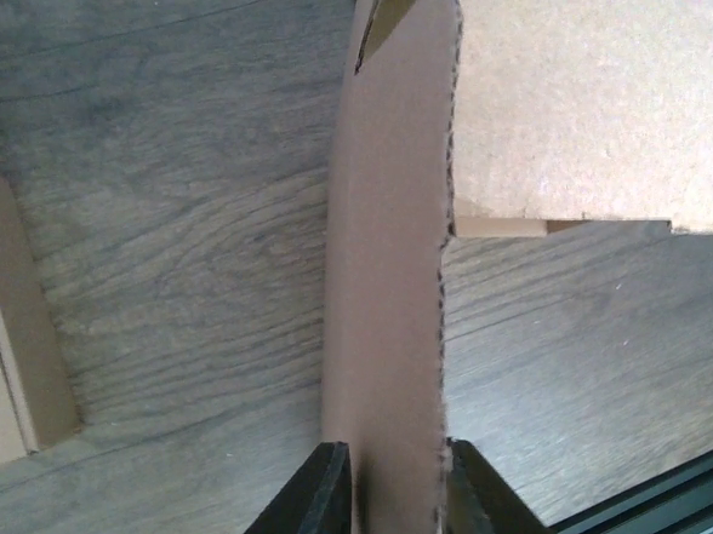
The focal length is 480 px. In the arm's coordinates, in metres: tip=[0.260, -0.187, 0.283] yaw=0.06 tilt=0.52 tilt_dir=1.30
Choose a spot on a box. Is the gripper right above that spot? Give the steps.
Box: pixel (39, 417)
Going straight down, the gripper lands at: (395, 467)
Gap right in the picture ≈ -0.175 m
Gap up in the picture ≈ -0.026 m, ignoring height (the point only appears above the landing spot because of the viewpoint)
Picture right, in the arm's axes = (cos(yaw), sin(yaw)) = (cos(0.06), sin(0.06)) = (0.998, 0.060)
Picture up, in the arm's axes = (-sin(yaw), cos(yaw)) = (-0.060, 0.998)
Move = gap right * picture right + gap up * picture up = -0.175 * (0.998, 0.060) + (-0.026) * (-0.060, 0.998) = (-0.173, -0.036) m
New position = tip + move = (0.260, -0.187) + (-0.173, -0.036) = (0.087, -0.223) m
Length of the move = sqrt((-0.173)^2 + (-0.036)^2) = 0.177 m
Lined up (within 0.02 m)? 0.177 >= 0.02, so no
